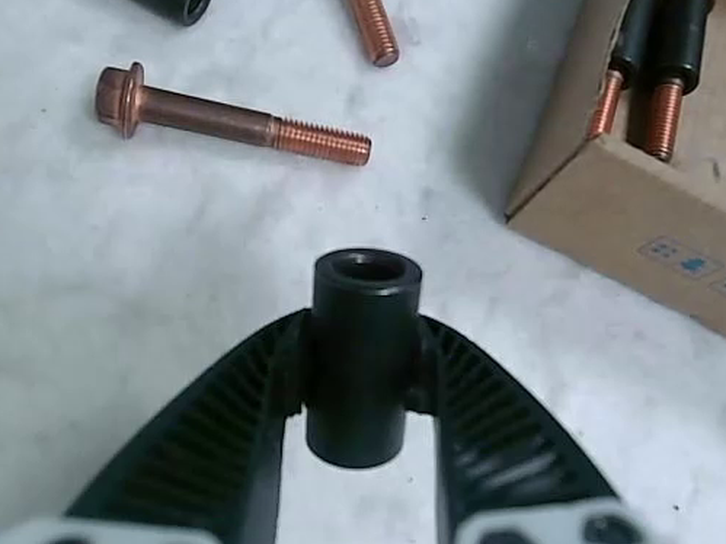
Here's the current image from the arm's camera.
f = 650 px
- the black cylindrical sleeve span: 42 millimeters
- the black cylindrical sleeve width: 22 millimeters
